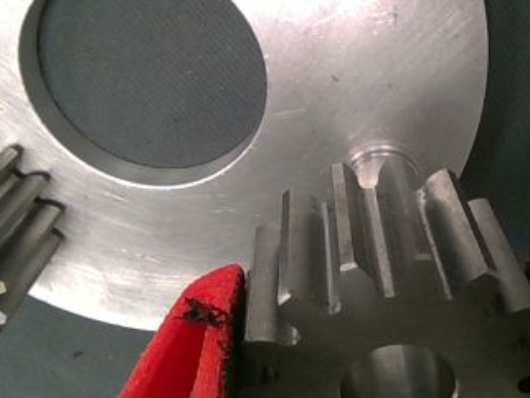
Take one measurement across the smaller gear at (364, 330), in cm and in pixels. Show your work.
Real size ~ 3.8 cm
Edge pixels: (243, 363), (529, 287)
Size in pixels = sqrt((529 - 243)**2 + (363 - 287)**2) = 296 px
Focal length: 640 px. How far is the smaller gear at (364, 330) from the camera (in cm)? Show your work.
Depth = focal length * real size / size in pixels = 640 * 3.8 / 296 = 8.2 cm
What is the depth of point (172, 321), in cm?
7.7
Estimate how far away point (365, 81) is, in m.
0.126
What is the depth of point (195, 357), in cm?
7.7
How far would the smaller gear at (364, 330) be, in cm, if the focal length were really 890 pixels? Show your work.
Depth = focal length * real size / size in pixels = 890 * 3.8 / 296 = 11.4 cm
